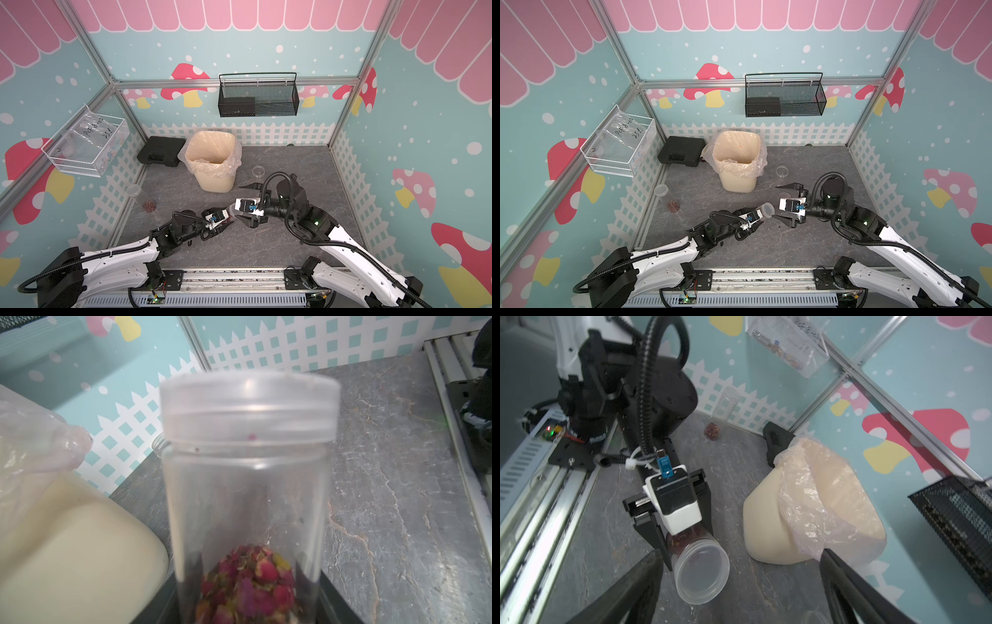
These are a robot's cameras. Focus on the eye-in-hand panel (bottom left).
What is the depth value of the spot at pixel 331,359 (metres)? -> 0.556 m
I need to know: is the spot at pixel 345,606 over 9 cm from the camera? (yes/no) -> no
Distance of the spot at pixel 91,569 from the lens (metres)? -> 0.171 m
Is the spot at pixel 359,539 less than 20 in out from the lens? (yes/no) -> yes
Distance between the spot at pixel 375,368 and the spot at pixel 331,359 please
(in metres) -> 0.157 m
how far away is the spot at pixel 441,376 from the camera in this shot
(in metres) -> 0.336 m
